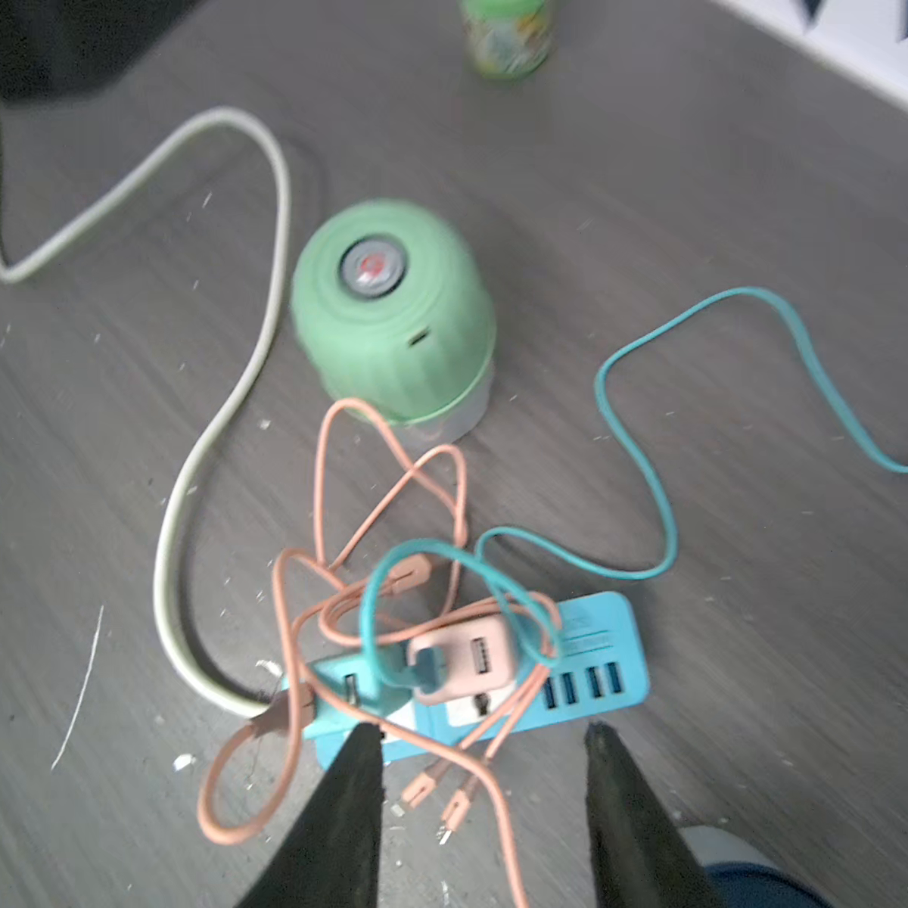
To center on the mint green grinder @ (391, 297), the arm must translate left.
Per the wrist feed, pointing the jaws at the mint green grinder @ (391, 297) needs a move up.
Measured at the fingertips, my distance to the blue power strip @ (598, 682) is 6in.
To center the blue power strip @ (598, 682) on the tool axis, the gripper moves 2in to the right and 4in down.
